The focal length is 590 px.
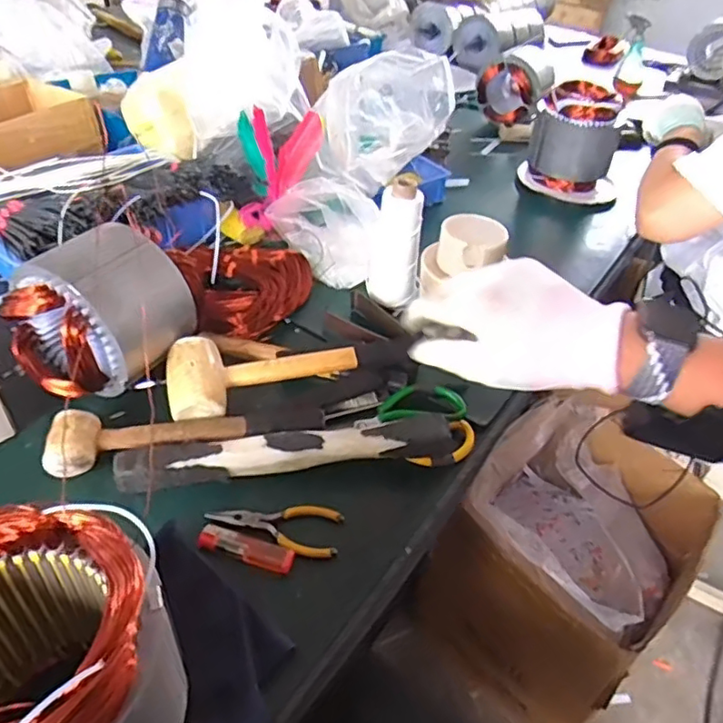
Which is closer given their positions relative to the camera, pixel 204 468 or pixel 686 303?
pixel 204 468

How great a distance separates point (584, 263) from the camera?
999mm

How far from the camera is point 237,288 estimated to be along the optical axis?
0.79m

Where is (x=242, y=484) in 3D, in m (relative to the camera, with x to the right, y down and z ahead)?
(-0.115, 0.120, 0.589)

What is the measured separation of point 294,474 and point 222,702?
212mm

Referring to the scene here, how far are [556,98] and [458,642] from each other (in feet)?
3.45

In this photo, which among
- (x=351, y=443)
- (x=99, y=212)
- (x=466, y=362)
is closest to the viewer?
(x=466, y=362)

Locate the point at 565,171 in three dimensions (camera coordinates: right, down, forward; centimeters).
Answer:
(39.7, -37.0, 112.3)

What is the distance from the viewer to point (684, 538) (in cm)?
108.3

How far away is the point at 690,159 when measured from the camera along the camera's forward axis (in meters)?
0.87

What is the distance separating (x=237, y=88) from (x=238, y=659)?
0.82 m

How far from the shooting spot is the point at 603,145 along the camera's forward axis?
107.6cm

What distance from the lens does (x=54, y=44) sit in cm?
139.6

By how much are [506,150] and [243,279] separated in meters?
0.90

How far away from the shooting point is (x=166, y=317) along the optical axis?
2.106ft

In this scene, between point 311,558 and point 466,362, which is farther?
point 311,558

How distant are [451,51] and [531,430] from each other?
51.52 inches

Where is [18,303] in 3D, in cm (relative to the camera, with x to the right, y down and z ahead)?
(-32.9, -5.6, 58.5)

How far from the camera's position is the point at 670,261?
43.64 inches

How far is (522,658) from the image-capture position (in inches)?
40.14

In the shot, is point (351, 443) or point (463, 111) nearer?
point (351, 443)

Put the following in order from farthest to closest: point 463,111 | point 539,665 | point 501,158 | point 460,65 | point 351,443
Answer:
point 460,65, point 463,111, point 501,158, point 539,665, point 351,443

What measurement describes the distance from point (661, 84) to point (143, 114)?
1.88 metres
